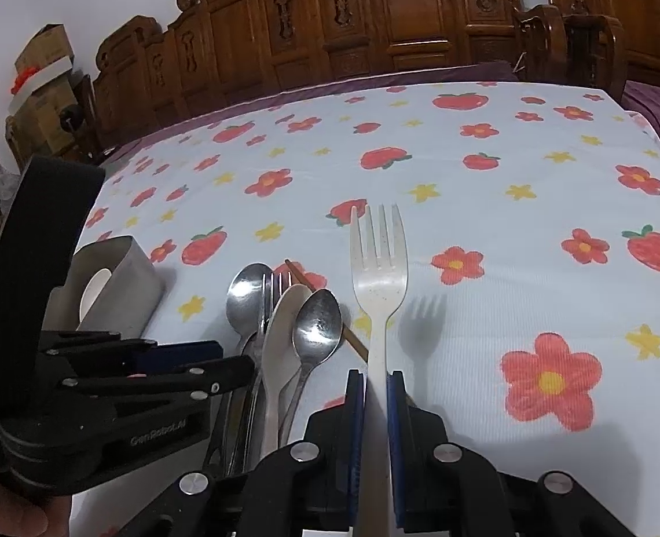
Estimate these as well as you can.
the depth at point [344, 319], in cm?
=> about 21.7 centimetres
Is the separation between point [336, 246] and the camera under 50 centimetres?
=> yep
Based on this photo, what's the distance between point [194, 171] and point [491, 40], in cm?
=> about 100.3 centimetres
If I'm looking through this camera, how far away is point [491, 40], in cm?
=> about 89.4 centimetres
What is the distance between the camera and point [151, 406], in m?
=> about 0.109 metres
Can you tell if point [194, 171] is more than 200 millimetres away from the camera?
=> yep
